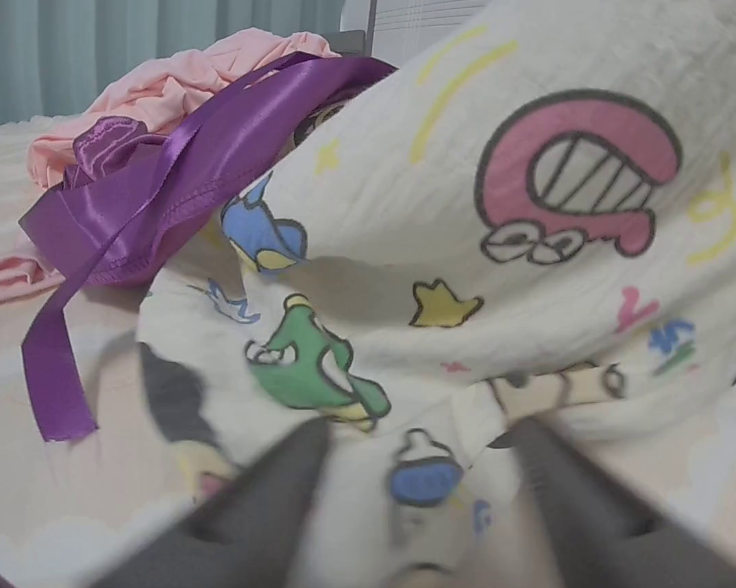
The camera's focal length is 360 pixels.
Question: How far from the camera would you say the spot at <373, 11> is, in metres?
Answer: About 0.941 metres

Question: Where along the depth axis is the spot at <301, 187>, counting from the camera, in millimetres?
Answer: About 79 millimetres

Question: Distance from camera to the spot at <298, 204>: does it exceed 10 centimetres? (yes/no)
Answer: No

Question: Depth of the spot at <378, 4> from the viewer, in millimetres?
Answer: About 912 millimetres

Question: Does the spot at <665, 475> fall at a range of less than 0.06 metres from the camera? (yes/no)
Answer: No

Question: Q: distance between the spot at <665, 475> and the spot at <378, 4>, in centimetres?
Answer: About 128.8 centimetres

